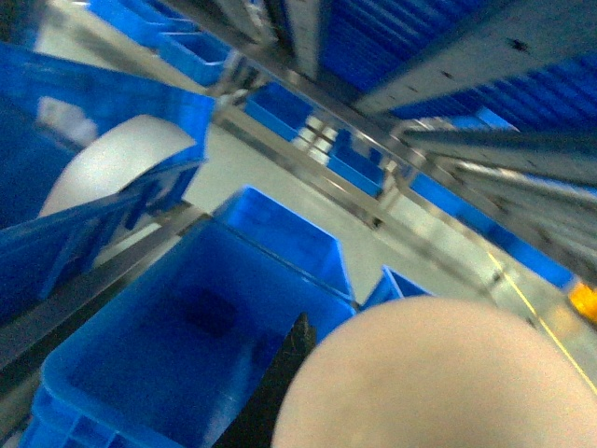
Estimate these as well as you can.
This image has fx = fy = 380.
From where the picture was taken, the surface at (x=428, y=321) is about 3 in away.
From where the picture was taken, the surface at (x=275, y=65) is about 31 in away.
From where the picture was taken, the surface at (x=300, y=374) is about 3 in away.
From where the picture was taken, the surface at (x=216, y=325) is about 25 in away.
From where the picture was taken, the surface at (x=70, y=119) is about 25 in away.
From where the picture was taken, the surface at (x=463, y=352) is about 3 in away.
